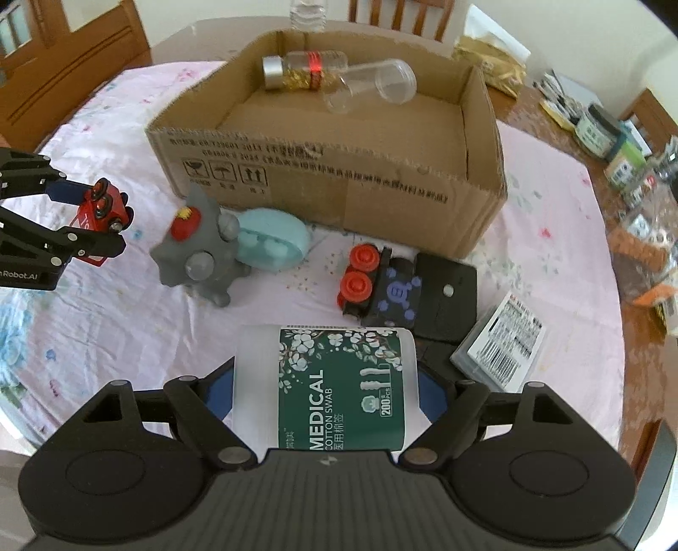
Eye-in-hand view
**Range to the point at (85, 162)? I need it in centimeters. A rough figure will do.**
26 cm.

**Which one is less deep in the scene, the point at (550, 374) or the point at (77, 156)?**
Should be the point at (550, 374).

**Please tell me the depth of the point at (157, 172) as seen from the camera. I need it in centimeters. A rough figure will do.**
Somewhere near 25 cm.

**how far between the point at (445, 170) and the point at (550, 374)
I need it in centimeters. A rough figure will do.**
About 19 cm, straight-line.

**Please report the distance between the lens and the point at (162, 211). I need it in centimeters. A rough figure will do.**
It's 24 cm away.

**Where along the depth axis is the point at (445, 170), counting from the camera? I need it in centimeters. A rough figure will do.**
Depth: 25 cm.

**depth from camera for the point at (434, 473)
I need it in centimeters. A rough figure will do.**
Around 5 cm.

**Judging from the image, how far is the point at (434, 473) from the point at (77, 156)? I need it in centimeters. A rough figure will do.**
The distance is about 44 cm.

